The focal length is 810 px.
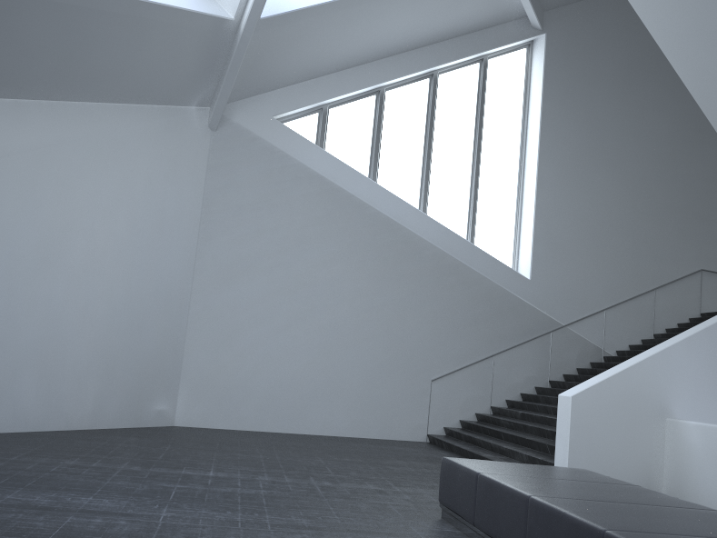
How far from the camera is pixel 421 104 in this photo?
59.2ft

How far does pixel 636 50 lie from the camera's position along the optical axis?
20.1 meters

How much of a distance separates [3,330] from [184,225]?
438 cm

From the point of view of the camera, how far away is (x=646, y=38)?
20.2m

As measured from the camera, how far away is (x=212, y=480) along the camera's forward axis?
28.5 feet

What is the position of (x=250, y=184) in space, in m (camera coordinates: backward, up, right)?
(-15.57, 1.63, -2.10)

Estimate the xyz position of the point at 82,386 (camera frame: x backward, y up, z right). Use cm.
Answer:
(-1240, -181, -426)

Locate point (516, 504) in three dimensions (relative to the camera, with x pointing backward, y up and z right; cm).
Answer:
(-587, -170, 114)

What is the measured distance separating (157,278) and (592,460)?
7.78 metres

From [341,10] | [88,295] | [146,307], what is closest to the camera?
[88,295]

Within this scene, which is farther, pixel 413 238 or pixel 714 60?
pixel 413 238

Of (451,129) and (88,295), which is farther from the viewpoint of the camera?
(451,129)

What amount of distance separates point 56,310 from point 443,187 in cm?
926

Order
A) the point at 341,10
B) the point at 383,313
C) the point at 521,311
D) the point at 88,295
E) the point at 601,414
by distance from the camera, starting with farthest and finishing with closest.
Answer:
the point at 521,311 > the point at 383,313 > the point at 341,10 > the point at 88,295 > the point at 601,414

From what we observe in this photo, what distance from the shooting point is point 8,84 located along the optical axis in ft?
35.5

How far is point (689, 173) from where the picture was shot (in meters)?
20.5

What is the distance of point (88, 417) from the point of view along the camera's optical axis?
12557 millimetres

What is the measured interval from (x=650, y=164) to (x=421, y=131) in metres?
6.15

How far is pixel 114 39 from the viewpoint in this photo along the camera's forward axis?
1169cm

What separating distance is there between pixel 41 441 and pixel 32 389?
3.88ft

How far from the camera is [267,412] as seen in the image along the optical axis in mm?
15392

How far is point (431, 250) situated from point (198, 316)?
5.19 metres

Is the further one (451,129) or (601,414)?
(451,129)
